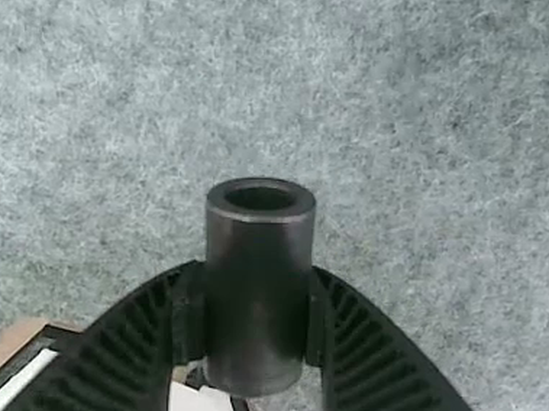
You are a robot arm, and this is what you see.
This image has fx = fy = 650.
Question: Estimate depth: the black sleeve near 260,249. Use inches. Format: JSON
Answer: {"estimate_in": 4.6}

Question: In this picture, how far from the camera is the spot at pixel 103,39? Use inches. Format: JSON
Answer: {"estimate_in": 7.5}

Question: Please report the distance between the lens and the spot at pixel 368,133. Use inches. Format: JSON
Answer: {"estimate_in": 8.0}

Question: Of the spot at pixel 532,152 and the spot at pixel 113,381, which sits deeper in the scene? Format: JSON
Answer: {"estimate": "spot at pixel 532,152"}

